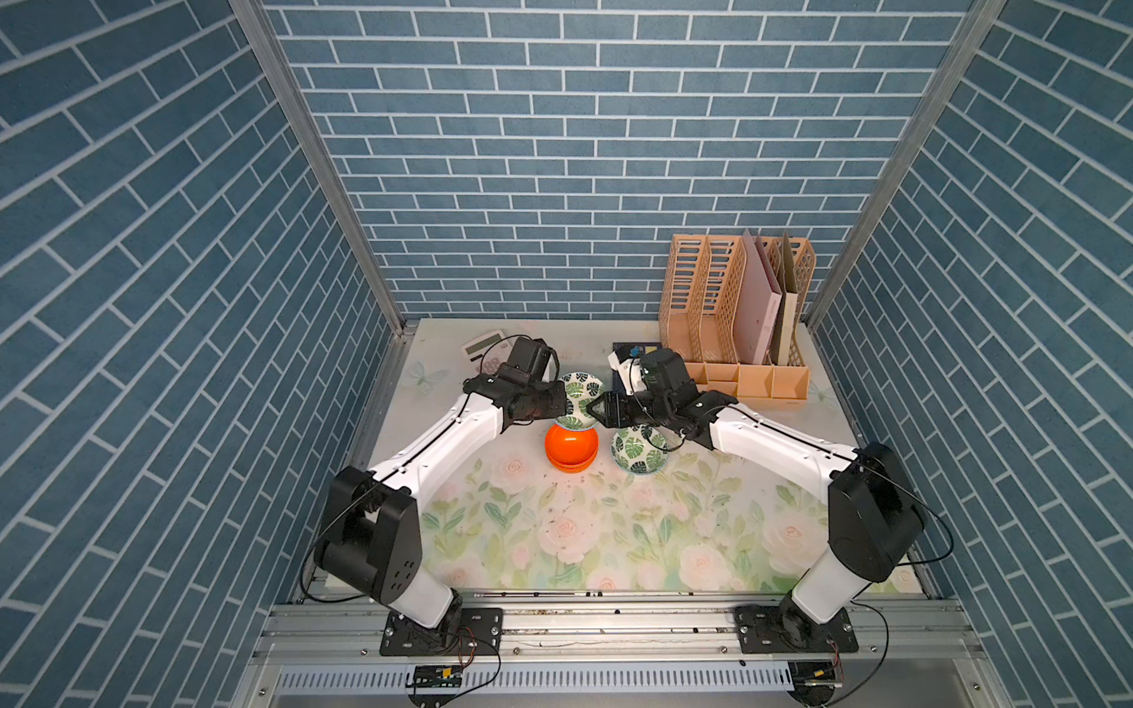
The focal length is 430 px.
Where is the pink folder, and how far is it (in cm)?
(756, 325), 97.5 cm
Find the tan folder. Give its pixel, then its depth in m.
(787, 328), 0.948 m
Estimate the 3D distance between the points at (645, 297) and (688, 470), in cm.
49.1
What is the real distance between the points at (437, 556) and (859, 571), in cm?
70.4
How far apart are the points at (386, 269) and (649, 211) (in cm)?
68.4
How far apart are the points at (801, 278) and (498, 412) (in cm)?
85.0
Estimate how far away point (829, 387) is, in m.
1.110
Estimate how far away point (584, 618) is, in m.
0.774
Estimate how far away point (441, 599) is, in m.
0.630
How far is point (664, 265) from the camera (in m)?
1.124
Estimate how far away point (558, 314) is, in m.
1.248
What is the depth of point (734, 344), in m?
1.182
